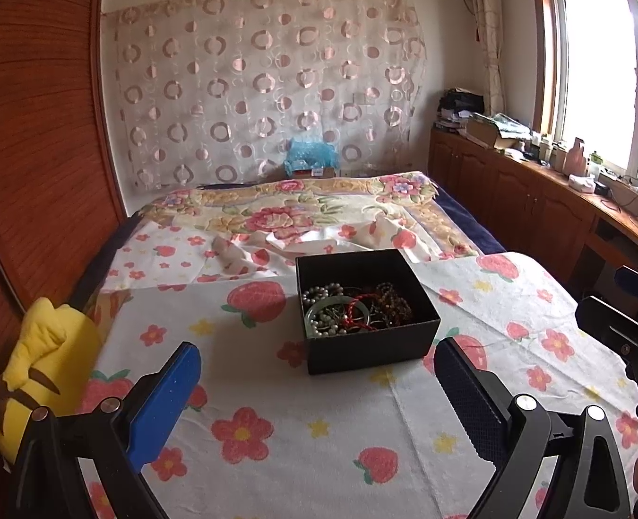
Input: Does the gap between the lens and the spot at pixel 377,226 exceed 0.5 m? (yes/no)
Output: yes
Input: How far does the camera sit from the spot at pixel 321,221? Roughly is fine.
Output: 1.1 m
Input: Give the depth of the spot at pixel 233,132 relative to the camera. Roughly is fine.
Output: 1.8 m
